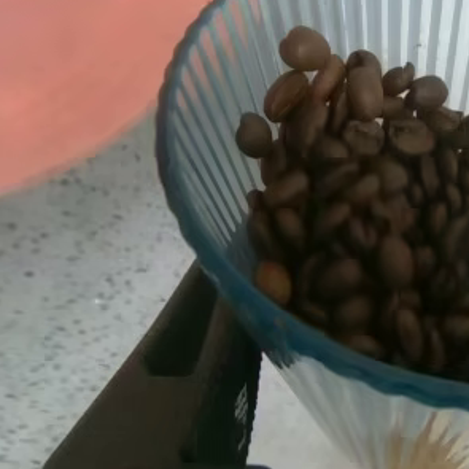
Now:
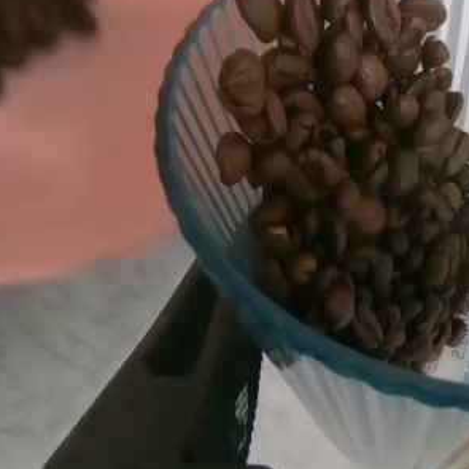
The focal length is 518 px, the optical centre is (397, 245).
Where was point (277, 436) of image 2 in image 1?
hidden
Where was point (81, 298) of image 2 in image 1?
out of view
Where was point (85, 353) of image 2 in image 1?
out of view
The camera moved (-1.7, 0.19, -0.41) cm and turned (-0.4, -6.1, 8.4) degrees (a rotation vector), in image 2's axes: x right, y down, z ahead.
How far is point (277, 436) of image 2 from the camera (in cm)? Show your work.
Same point in image 1: hidden, so can't triangulate
Estimated depth ≈ 29.8 cm
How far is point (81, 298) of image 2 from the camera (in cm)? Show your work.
Same point in image 1: out of view, so can't triangulate
Estimated depth ≈ 17.9 cm
